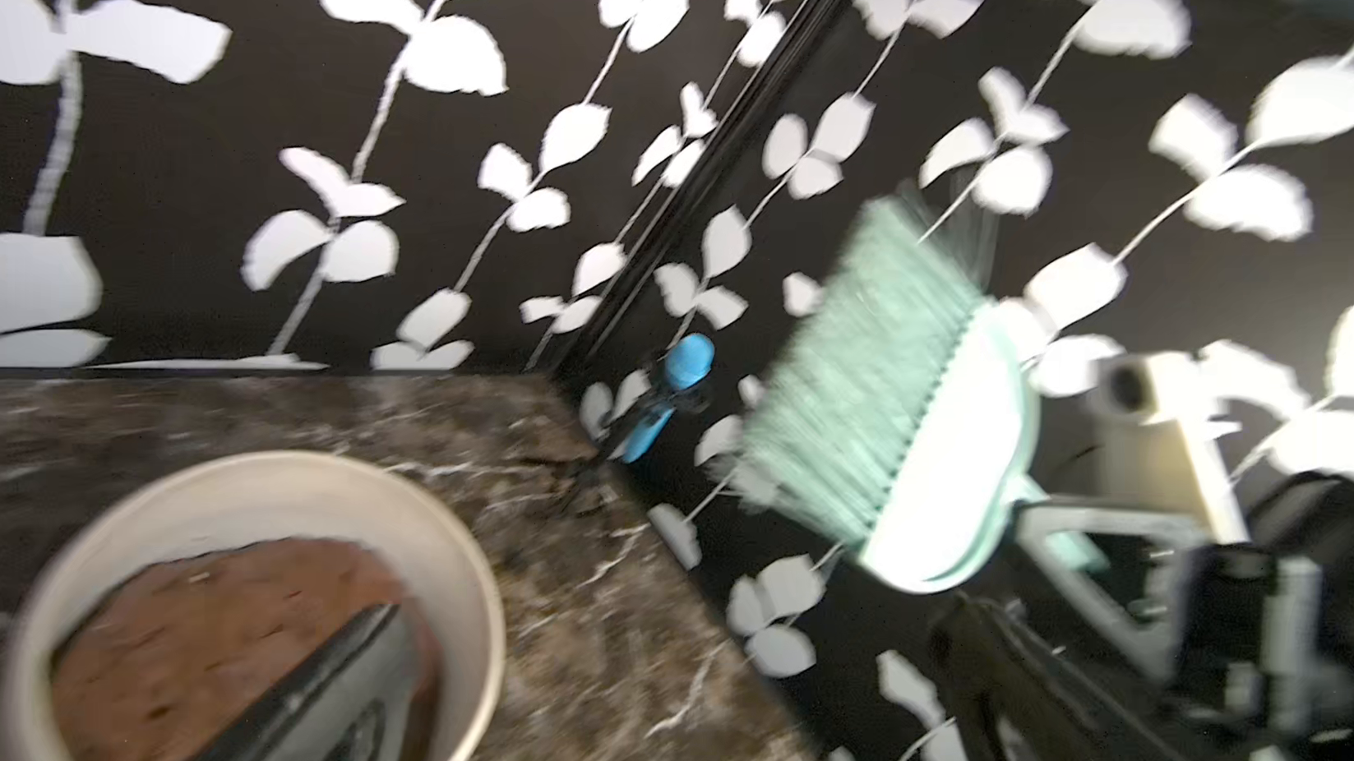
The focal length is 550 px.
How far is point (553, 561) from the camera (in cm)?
64.0
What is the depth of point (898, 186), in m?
0.780
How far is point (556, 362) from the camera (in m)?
1.007
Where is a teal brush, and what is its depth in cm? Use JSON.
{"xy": [890, 428], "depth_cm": 21.7}
